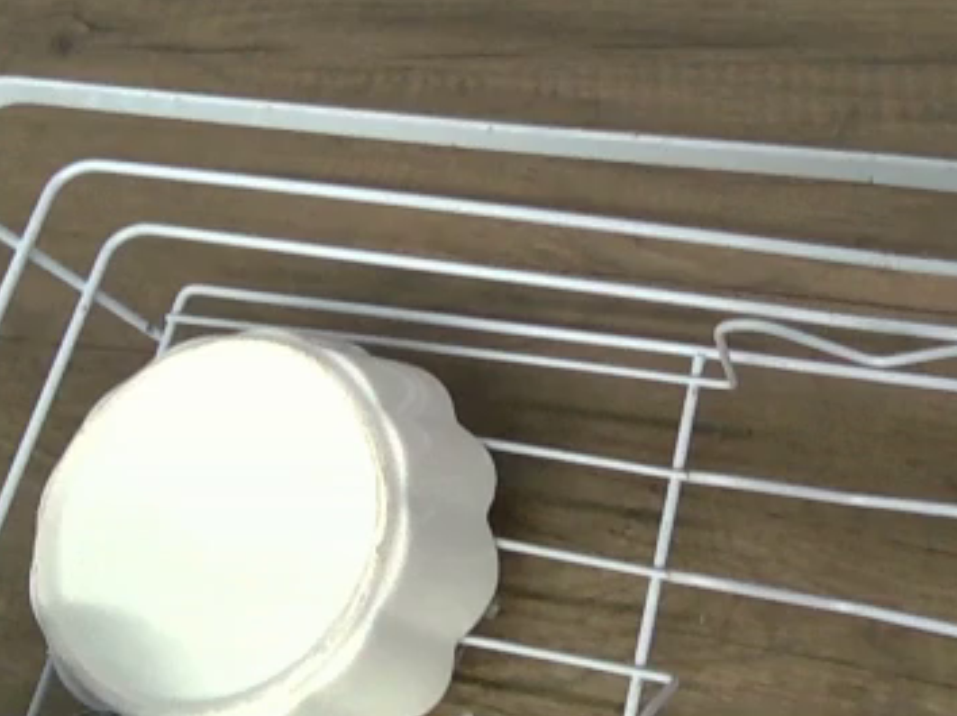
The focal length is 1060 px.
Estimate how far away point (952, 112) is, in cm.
37.8
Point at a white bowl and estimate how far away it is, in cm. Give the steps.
Position in the image: (260, 582)
Opposite edges: (68, 448), (455, 648)
Size in the image = sqrt((455 - 68)^2 + (648 - 448)^2) = 436 px
Physical size ≈ 12.8 cm
Depth = focal length * physical size / size in the image = 1060 * 12.8 / 436 = 31.1 cm
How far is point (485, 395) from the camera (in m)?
0.37
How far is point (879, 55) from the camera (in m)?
0.39
